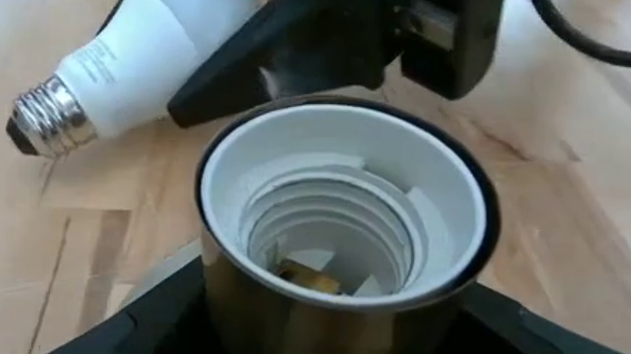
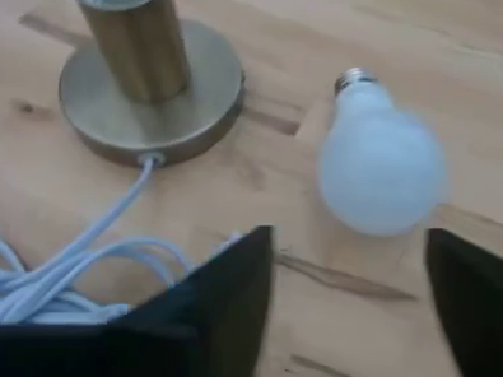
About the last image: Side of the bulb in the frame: right.
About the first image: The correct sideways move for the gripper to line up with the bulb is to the left.
